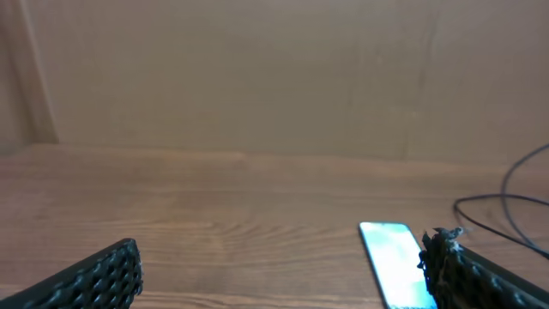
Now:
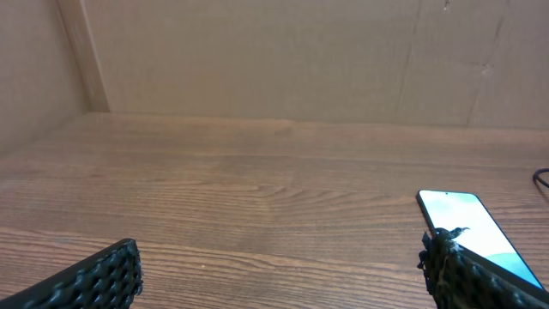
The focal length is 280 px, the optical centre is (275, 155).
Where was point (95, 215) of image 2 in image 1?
[37, 263]
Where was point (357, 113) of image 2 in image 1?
[307, 147]
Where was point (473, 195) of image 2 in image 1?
[404, 225]
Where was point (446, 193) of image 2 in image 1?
[382, 224]
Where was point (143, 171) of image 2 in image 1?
[93, 210]
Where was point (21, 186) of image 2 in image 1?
out of view
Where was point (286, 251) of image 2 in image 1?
[239, 289]
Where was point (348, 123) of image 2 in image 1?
[300, 156]
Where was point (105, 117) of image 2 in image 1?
[51, 149]
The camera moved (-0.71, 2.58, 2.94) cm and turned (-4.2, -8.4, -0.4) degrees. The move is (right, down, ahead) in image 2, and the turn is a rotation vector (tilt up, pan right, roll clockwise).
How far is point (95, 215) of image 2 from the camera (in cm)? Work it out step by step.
Same point in image 1: (37, 263)
Lens distortion: small
Without the rotation = (37, 263) rotated by (4.2, 8.4, 0.4) degrees = (104, 229)
Parallax in y = 229 - 215 = 14 px
Pixels from centre = 229 - 155 = 74 px
Depth = (focal length · move down - pixels from centre · move ahead) / parallax = (280 · 2.58 - 74 · 2.94) / 14 = (722.4 - 217.56) / 14 = 504.84 / 14 = 36.1 cm
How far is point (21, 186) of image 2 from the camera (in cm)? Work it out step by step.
Same point in image 1: out of view, so can't triangulate
Depth ≈ 41.7 cm
